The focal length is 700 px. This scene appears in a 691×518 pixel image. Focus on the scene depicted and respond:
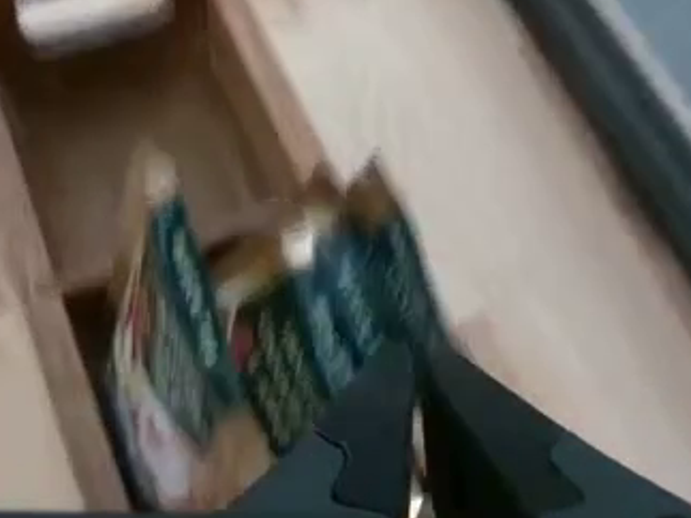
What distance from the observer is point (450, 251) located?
8.99 inches

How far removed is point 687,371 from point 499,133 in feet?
0.334

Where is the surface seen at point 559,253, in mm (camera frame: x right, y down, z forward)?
(72, -2, 234)

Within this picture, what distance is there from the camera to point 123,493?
0.475ft

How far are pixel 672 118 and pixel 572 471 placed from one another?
21.1cm

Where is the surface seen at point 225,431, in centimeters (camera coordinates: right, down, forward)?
(-2.3, 3.2, 13.1)

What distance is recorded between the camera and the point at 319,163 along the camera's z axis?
175 mm

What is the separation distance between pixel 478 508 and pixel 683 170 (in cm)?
19.9

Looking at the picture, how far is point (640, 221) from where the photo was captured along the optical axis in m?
0.244

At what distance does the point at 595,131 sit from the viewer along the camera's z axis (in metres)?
0.253

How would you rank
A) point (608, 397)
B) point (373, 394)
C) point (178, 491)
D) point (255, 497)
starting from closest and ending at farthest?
point (255, 497)
point (373, 394)
point (178, 491)
point (608, 397)

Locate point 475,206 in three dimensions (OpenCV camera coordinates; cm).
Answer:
(4.4, -1.8, 23.6)

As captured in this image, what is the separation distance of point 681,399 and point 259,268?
152 mm

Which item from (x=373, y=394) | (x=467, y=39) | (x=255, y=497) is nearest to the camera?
(x=255, y=497)

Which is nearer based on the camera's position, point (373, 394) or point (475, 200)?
point (373, 394)

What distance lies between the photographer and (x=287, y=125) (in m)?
0.180

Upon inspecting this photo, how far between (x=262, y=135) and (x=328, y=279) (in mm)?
67

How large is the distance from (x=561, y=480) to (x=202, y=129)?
0.181 m

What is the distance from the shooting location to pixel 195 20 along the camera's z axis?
0.666ft

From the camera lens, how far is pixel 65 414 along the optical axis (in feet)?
0.482

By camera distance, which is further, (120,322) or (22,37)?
(22,37)

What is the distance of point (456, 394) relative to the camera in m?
0.087

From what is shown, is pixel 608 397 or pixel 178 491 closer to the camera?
pixel 178 491
